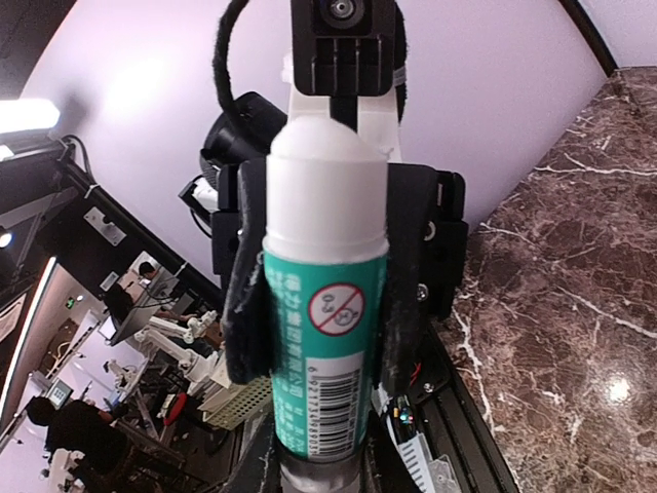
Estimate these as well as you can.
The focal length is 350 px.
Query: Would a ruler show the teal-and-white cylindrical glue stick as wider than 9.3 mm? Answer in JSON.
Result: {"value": true}
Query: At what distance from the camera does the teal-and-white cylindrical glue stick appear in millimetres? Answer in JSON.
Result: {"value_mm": 55}
